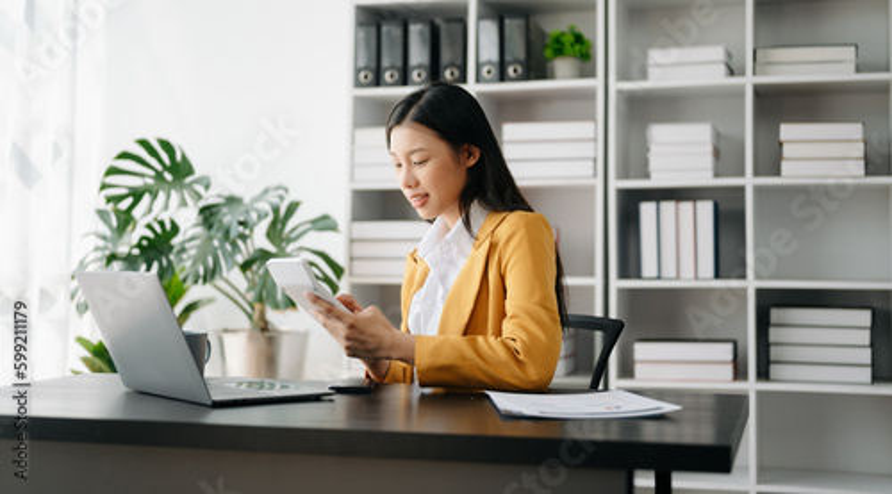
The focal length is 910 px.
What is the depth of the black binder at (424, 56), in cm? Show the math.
Edges: (422, 19), (422, 85)
True size ≈ 23.0 cm
Size in pixels = 85 − 19 = 66 px
Depth = focal length × true size / size in pixels = 910 × 23.0 / 66 = 317.1 cm
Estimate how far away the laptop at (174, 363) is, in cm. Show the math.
Edges: (77, 272), (281, 401)
True size ≈ 35.2 cm
Size in pixels = √((281 − 77)² + (401 − 272)²) = 241 px
Depth = focal length × true size / size in pixels = 910 × 35.2 / 241 = 132.9 cm
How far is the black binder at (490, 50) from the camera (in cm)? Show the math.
Edges: (488, 18), (488, 82)
True size ≈ 22.3 cm
Size in pixels = 82 − 18 = 64 px
Depth = focal length × true size / size in pixels = 910 × 22.3 / 64 = 317.1 cm
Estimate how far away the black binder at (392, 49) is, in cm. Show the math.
Edges: (392, 20), (392, 85)
True size ≈ 23.2 cm
Size in pixels = 85 − 20 = 65 px
Depth = focal length × true size / size in pixels = 910 × 23.2 / 65 = 324.8 cm
